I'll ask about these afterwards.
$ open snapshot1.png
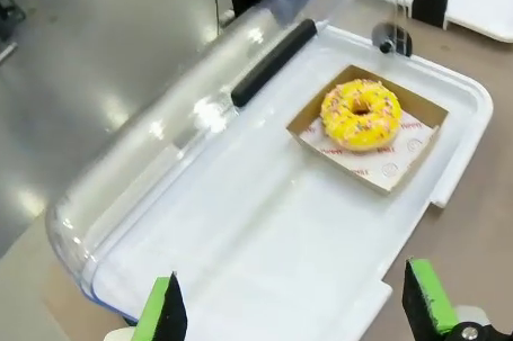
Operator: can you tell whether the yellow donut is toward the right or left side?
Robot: right
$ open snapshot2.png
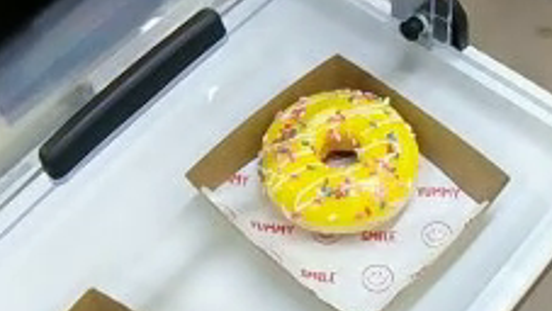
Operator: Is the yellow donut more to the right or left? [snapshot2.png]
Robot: right
